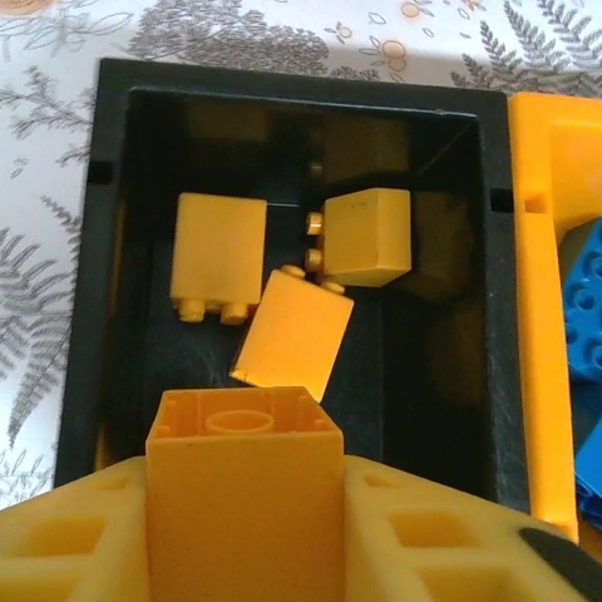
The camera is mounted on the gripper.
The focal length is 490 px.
Of the right or left border of the picture, which does the black plastic bin at pixel (80, 312) sit away from?
right
Should the camera swing right or left to bring the black plastic bin at pixel (80, 312) toward the centre of the view?
left
